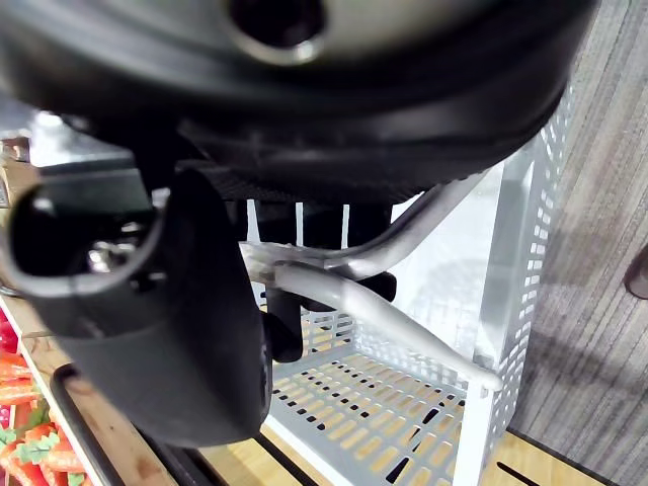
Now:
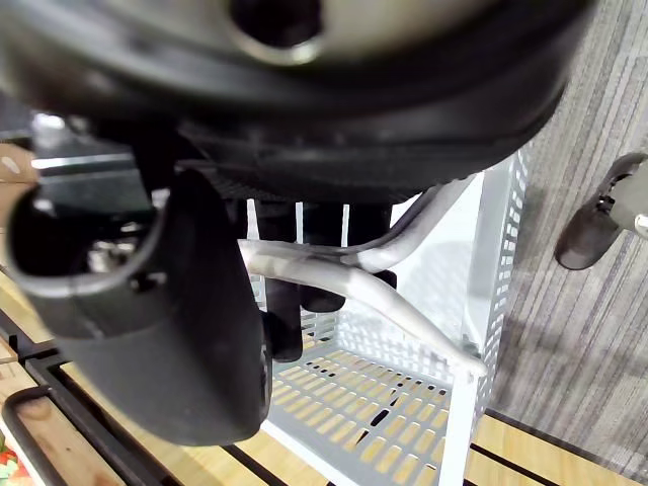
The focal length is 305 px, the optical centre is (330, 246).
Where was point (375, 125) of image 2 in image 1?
on the gripper
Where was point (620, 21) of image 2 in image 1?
out of view
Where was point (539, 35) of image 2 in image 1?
on the gripper
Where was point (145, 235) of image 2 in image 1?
on the gripper
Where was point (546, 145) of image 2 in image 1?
[630, 160]
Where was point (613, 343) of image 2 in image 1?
out of view
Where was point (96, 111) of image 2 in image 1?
on the gripper
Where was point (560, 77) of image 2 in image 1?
on the gripper
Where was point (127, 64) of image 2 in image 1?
on the gripper
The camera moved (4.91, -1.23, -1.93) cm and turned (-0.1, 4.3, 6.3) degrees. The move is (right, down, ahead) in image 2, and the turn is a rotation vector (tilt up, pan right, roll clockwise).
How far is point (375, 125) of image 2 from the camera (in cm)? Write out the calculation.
In image 1: it moves with the camera, so can't triangulate
Depth ≈ 4.6 cm
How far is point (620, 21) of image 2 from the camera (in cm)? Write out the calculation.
In image 1: out of view, so can't triangulate
Depth ≈ 46.9 cm
